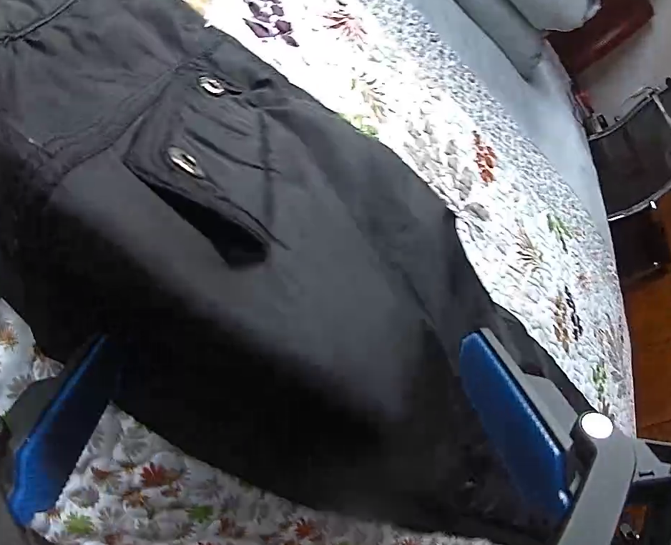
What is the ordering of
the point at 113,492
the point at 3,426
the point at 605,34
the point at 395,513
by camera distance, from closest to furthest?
the point at 3,426 < the point at 113,492 < the point at 395,513 < the point at 605,34

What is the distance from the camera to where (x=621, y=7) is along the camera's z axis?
150.5 centimetres

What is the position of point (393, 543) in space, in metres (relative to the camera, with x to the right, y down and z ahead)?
(0.039, 0.163, 0.228)

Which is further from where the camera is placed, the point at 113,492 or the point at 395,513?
the point at 395,513

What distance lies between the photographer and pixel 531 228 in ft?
1.877

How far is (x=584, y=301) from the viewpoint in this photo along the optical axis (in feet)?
2.142

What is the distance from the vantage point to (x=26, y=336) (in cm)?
13.0

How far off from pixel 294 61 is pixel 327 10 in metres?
0.136

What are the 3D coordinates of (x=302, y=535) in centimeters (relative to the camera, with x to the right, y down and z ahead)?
(-1.3, 13.4, 19.5)

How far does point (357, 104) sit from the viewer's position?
390 mm

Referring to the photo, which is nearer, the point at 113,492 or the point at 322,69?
the point at 113,492

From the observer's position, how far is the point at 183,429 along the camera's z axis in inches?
6.09

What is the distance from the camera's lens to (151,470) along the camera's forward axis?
157 mm

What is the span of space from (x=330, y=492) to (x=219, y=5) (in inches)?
13.71

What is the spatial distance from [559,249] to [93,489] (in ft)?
2.206

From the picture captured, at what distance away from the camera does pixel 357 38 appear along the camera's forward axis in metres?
0.442

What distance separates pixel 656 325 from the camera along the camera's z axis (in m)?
1.664

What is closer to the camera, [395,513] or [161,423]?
[161,423]

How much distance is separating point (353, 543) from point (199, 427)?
0.125 m

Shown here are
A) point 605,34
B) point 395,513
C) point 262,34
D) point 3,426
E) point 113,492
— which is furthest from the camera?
point 605,34

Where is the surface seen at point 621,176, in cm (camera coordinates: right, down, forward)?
(124.7, -36.7, 158.1)

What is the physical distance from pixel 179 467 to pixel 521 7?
105.2 cm

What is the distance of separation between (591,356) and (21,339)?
0.713 metres
